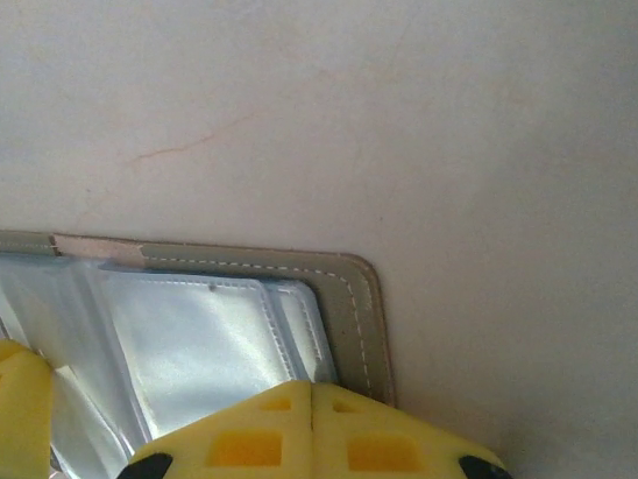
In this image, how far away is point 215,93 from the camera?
0.081 metres

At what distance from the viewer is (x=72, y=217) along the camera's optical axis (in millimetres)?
123

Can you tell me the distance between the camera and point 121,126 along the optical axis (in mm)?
98

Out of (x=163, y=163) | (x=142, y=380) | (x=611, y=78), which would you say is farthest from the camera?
(x=142, y=380)

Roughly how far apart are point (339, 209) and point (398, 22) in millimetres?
30

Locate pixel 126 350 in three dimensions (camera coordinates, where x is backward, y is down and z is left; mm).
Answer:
(-123, 30, 52)

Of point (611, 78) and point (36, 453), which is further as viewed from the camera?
point (36, 453)

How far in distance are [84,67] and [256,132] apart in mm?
47

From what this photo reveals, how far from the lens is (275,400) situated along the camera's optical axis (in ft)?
0.265

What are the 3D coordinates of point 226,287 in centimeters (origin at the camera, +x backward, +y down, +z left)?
(-9.3, 1.0, 1.9)

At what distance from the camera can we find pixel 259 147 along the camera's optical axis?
81 millimetres

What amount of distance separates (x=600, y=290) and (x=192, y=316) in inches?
3.09

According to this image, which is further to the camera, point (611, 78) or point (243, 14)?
point (243, 14)

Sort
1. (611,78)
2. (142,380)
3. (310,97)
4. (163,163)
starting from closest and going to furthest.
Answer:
(611,78) → (310,97) → (163,163) → (142,380)

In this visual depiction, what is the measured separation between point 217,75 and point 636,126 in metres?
0.062

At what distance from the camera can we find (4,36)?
10.7 cm

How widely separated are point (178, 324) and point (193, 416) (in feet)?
0.099

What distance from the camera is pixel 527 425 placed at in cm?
7.5

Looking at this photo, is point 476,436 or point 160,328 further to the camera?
point 160,328

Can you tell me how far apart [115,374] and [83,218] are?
47 millimetres

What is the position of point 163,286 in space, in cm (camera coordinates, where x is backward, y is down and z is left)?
(-10.4, 1.1, 3.6)

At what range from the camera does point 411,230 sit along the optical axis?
72mm

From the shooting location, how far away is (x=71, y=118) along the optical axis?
0.348 feet
